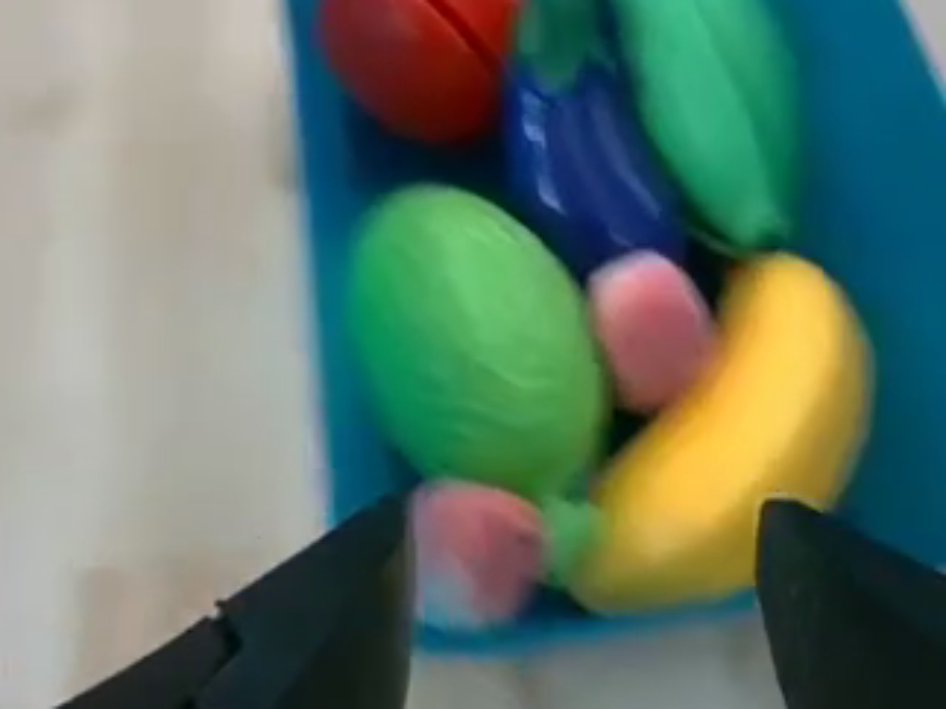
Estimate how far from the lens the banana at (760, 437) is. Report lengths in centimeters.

18.6 cm from the camera.

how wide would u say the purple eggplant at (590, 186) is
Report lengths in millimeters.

Best guess: 31 mm.

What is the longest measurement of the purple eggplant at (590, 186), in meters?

Roughly 0.057 m at its longest.

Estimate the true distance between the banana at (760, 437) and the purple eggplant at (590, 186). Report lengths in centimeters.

Best guess: 6.6 cm.

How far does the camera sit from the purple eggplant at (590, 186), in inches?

Estimated at 8.2 in.

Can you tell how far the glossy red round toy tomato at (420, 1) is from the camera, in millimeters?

Looks like 210 mm.

